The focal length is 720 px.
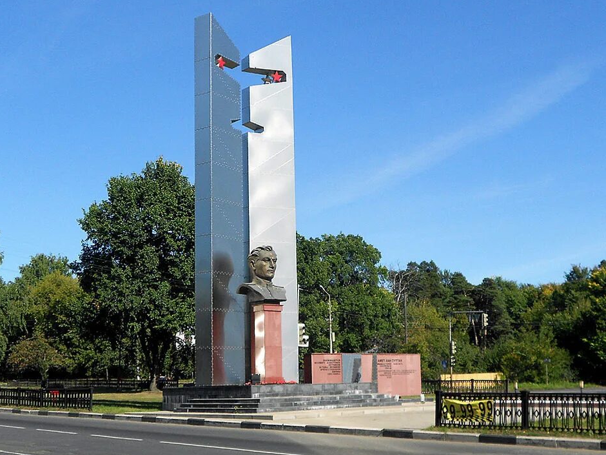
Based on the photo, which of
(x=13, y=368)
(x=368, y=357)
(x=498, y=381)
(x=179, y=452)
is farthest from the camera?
(x=13, y=368)

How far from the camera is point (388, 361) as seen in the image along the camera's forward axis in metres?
38.2

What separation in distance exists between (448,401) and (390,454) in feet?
16.5

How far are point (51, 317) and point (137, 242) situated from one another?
3517 centimetres

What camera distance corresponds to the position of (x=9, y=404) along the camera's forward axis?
37269 mm

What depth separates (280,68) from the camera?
35433 mm

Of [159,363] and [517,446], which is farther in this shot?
[159,363]

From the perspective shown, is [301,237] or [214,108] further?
[301,237]

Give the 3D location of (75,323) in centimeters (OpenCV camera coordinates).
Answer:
(-1693, 708, 5375)

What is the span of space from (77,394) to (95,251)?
19.5m

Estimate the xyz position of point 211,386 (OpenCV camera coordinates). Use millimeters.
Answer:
(-3724, 6470, 29565)

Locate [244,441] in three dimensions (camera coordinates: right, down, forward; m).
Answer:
(-1.49, 5.39, 18.25)

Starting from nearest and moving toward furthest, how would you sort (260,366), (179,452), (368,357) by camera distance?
(179,452)
(260,366)
(368,357)

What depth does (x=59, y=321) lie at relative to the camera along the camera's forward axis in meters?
66.8

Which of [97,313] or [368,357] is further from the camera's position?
[97,313]

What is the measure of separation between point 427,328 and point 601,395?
2198 inches

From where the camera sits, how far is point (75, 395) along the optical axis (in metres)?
33.5

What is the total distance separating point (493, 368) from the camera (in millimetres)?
64828

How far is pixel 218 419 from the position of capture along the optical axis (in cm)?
2583

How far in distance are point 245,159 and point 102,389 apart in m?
34.3

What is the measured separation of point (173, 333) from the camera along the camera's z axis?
49922 mm

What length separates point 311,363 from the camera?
35026mm

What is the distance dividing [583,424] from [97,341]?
43.0 meters
